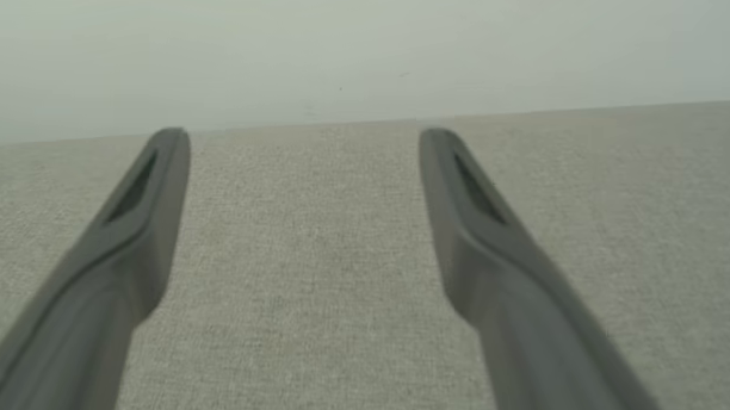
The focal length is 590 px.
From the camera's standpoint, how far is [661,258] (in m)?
0.324

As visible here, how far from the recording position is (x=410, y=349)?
0.281m

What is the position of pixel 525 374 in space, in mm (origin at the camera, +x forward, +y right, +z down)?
(74, 18, 19)

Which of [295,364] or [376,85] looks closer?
[295,364]

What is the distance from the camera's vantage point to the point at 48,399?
6.3 cm

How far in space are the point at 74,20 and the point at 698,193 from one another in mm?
621

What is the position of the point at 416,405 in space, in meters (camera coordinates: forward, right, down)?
(0.259, 0.021, 0.082)

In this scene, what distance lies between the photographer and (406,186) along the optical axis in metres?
0.391

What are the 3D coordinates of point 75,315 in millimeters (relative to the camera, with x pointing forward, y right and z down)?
(72, -36, 14)

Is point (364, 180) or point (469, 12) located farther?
point (469, 12)

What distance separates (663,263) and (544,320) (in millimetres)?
276

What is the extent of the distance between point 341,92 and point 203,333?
0.411 meters

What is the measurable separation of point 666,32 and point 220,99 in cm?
48.3

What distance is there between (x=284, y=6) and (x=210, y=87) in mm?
134

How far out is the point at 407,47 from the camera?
24.48 inches

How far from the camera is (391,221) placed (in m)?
0.358

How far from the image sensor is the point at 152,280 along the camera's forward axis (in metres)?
0.085

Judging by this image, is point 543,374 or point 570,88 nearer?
point 543,374

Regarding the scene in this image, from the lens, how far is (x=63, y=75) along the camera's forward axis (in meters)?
0.654

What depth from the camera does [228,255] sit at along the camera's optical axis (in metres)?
0.339

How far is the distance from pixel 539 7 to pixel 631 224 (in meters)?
0.327

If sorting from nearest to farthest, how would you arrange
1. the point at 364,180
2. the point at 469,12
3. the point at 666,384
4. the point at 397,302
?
the point at 666,384 → the point at 397,302 → the point at 364,180 → the point at 469,12

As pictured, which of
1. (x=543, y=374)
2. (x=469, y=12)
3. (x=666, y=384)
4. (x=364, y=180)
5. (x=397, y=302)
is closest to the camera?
(x=543, y=374)
